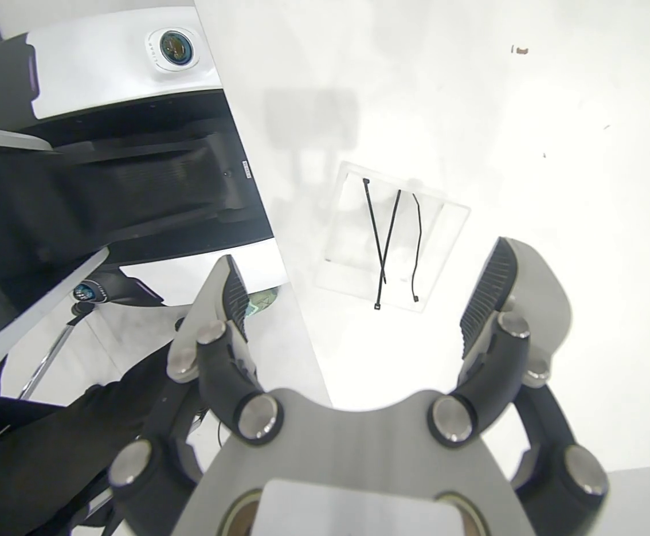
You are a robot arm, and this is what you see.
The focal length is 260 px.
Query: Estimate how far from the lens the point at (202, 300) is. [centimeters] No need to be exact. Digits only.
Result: 10
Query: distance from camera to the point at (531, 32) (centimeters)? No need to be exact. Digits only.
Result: 14
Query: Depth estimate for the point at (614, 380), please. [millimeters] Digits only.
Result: 262
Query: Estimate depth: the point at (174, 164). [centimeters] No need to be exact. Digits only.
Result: 56
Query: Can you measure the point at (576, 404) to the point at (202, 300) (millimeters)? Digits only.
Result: 414
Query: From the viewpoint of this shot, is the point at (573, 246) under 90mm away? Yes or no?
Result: No
